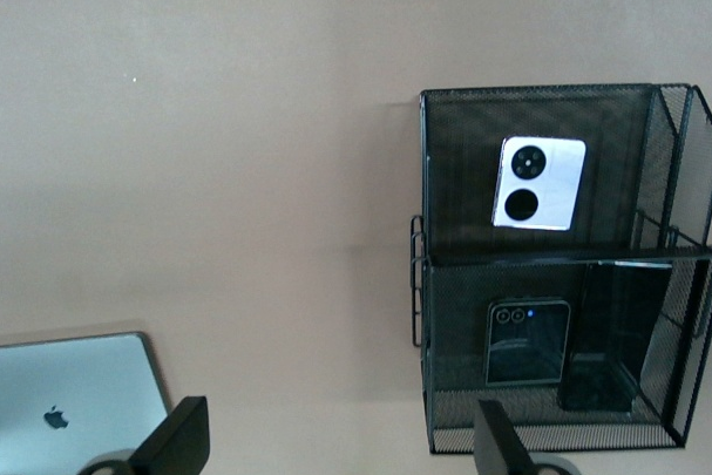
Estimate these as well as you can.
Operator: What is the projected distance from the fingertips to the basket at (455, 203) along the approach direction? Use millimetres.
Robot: 353 millimetres
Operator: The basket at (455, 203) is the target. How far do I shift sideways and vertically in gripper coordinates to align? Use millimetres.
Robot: 103 millimetres right, 67 millimetres up
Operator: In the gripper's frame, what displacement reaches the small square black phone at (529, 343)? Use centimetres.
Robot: 15.2 centimetres right, 5.6 centimetres down, 23.8 centimetres forward
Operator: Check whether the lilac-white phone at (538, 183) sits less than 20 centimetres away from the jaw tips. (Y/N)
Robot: N
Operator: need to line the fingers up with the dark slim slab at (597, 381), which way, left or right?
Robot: right
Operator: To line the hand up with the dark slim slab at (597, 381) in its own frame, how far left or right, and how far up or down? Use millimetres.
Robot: 222 millimetres right, 98 millimetres down
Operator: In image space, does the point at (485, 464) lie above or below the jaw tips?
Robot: below
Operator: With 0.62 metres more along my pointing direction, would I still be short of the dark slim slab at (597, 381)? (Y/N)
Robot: N
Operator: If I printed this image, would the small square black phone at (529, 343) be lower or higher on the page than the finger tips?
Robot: higher
